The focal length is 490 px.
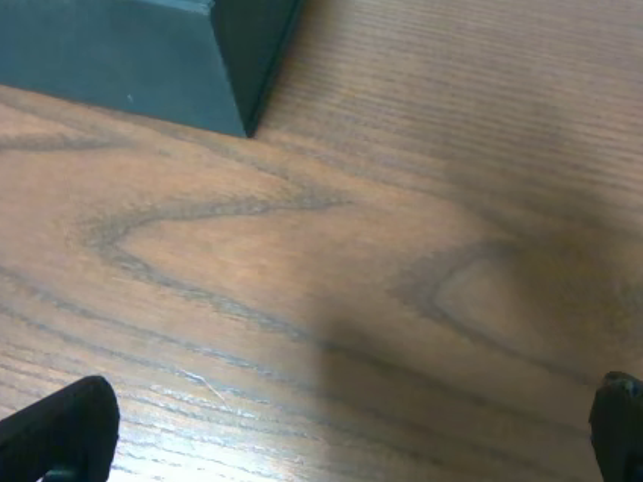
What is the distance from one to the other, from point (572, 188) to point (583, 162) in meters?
0.016

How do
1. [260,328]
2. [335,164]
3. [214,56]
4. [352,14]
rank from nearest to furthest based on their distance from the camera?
[214,56]
[260,328]
[335,164]
[352,14]

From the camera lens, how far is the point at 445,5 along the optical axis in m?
0.264

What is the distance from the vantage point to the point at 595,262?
211 mm

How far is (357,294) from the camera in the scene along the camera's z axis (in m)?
0.209

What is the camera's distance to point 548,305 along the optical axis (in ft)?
0.672

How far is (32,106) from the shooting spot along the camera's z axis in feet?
0.812

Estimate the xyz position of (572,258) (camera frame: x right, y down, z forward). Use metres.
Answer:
(0.112, 0.008, 0.212)

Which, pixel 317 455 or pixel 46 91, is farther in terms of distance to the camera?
pixel 46 91

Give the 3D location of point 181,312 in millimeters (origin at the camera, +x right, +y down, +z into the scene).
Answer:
(-58, 30, 209)

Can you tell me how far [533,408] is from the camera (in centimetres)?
19.1

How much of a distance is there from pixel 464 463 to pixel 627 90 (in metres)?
0.200

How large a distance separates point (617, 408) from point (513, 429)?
0.387 feet

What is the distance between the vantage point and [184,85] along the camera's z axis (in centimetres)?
20.7

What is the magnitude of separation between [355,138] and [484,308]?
0.099 metres

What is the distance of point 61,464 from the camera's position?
85 mm

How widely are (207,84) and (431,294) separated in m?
0.128

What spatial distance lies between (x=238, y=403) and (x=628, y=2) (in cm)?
29.3

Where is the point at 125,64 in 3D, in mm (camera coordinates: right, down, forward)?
(-79, -71, 201)

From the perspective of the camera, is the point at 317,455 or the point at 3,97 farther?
the point at 3,97

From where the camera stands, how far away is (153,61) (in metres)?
0.195

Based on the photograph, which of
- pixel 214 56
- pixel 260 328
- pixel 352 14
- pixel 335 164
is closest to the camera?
pixel 214 56

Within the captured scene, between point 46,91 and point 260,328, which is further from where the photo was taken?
point 46,91
